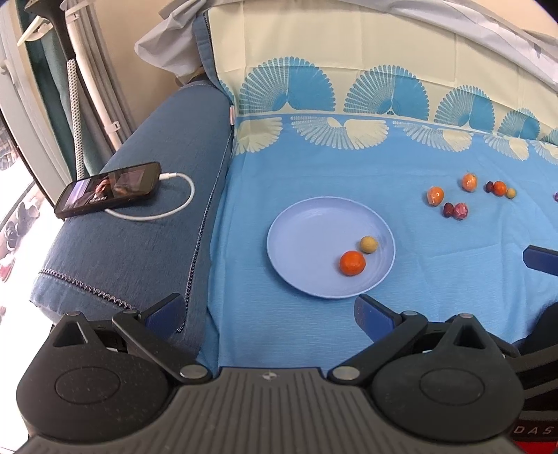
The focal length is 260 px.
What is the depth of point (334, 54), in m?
0.558
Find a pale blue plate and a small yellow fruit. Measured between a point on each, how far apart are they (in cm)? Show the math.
Pale blue plate: at (307, 224), depth: about 43.7 cm
Small yellow fruit: at (369, 243), depth: about 38.2 cm
Gap across the image: about 9.6 cm
Depth gap = 43.7 - 38.2 = 5.5 cm
Distance = sqrt(gap across the image^2 + depth gap^2) = sqrt(9.6^2 + 5.5^2) = 11.1 cm
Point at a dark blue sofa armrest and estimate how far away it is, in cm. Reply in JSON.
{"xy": [150, 224], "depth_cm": 29.0}
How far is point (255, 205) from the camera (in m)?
0.492
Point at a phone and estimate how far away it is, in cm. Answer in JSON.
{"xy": [108, 189], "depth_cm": 29.0}
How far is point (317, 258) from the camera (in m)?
0.393
